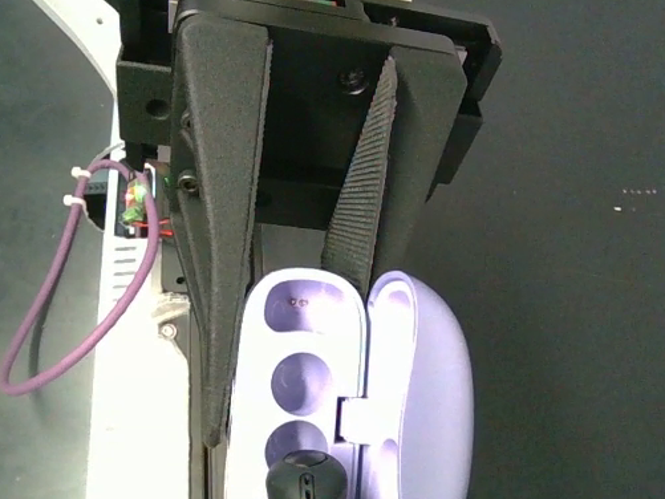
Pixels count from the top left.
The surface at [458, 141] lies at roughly 16.1 cm from the camera.
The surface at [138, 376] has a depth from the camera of 41.4 cm.
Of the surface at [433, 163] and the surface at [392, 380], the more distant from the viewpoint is the surface at [433, 163].
